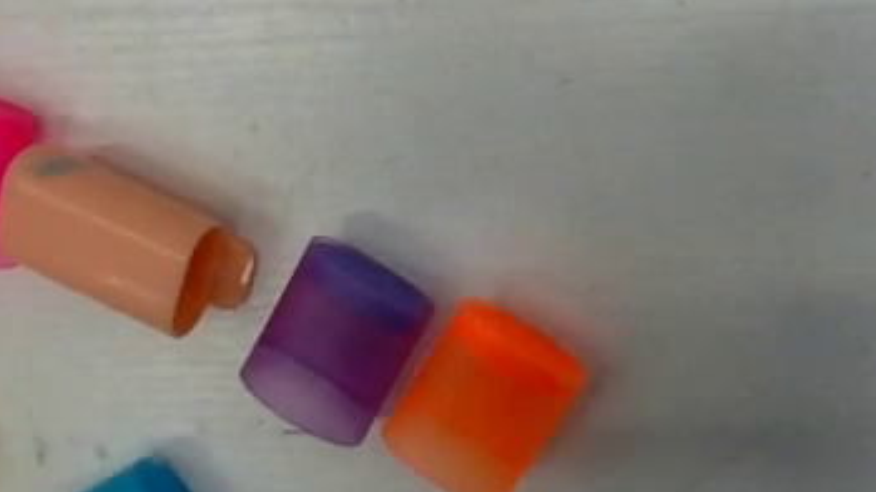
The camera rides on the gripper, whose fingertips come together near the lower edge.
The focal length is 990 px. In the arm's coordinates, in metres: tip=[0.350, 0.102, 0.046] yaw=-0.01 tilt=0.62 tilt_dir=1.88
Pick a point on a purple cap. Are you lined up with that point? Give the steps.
Purple cap: at (327, 357)
Going straight down, the gripper lands at: (561, 428)
Gap right in the image ≈ -0.042 m
Gap up in the image ≈ 0.012 m
Image right, in the arm's axes = (cos(yaw), sin(yaw)) = (cos(-0.01), sin(-0.01)) = (1.000, -0.010)
Image up, in the arm's axes = (-sin(yaw), cos(yaw)) = (0.010, 1.000)
Move = gap right × image right + gap up × image up = -0.042 × (1.000, -0.010) + 0.012 × (0.010, 1.000) = (-0.042, 0.012) m
Target = tip + move = (0.350, 0.102) + (-0.042, 0.012) = (0.308, 0.114) m
Length of the move = √((-0.042)² + 0.012²) = 0.044 m
Lined up (within 0.02 m)? 0.044 ≥ 0.02, so no
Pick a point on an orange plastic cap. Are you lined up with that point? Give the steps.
Orange plastic cap: at (495, 387)
Going straight down, the gripper lands at: (561, 428)
Gap right in the image ≈ -0.011 m
Gap up in the image ≈ 0.008 m
Image right, in the arm's axes = (cos(yaw), sin(yaw)) = (cos(-0.01), sin(-0.01)) = (1.000, -0.010)
Image up, in the arm's axes = (-sin(yaw), cos(yaw)) = (0.010, 1.000)
Move = gap right × image right + gap up × image up = -0.011 × (1.000, -0.010) + 0.008 × (0.010, 1.000) = (-0.011, 0.008) m
Target = tip + move = (0.350, 0.102) + (-0.011, 0.008) = (0.339, 0.110) m
Length of the move = √((-0.011)² + 0.008²) = 0.014 m
Lined up (within 0.02 m)? 0.014 < 0.02, so yes
